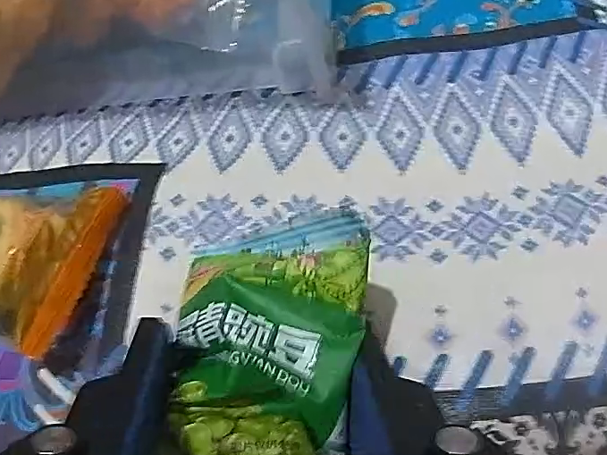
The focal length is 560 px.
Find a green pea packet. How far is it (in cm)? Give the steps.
Pixel: (273, 306)
Edge pixels: (191, 356), (349, 379)
Span in pixels = sqrt((349 - 191)^2 + (379 - 356)^2) = 160 px
Physical span: about 3.1 cm
Distance = focal length * physical span / span in pixels = 560 * 3.1 / 160 = 10.8 cm
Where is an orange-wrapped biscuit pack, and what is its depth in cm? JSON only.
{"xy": [9, 257], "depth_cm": 13.6}
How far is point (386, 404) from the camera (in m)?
0.09
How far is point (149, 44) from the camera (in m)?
0.17
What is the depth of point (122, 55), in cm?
17.1
